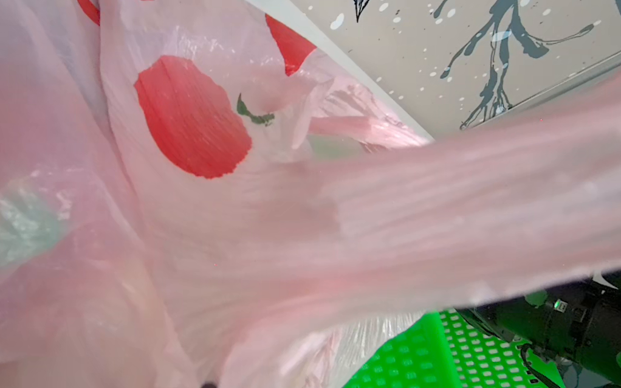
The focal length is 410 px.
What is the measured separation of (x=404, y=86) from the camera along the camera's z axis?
0.860 m

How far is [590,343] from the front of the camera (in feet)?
1.113

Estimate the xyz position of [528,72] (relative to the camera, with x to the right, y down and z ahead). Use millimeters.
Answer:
(403, -224, 890)

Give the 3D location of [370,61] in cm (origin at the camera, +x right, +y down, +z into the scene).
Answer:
(10.3, -23.1, 78.7)

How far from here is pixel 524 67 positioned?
0.880m

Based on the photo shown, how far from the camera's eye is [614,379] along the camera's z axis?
0.335m

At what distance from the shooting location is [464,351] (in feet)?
1.603

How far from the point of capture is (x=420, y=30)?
758 mm

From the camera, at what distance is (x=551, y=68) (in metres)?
0.892

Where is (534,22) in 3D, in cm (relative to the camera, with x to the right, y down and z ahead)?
(37.1, -28.0, 79.4)

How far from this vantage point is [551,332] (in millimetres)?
355

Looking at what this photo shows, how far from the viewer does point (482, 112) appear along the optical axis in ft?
3.172
